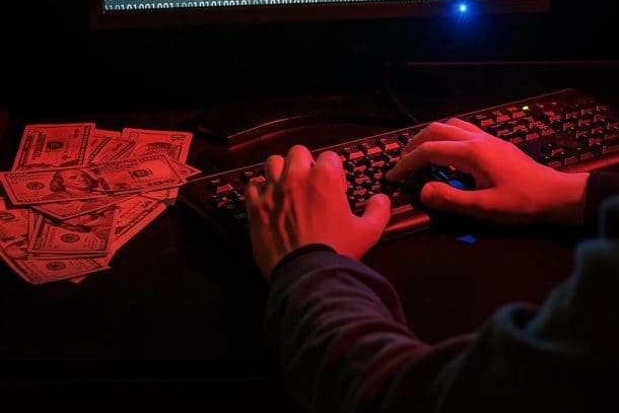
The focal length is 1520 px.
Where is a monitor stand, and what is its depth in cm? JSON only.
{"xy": [290, 115], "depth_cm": 153.3}
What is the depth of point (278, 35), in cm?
165.2
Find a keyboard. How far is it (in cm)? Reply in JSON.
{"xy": [512, 122], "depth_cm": 143.5}
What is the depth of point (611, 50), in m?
1.740
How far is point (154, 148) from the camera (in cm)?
146.3
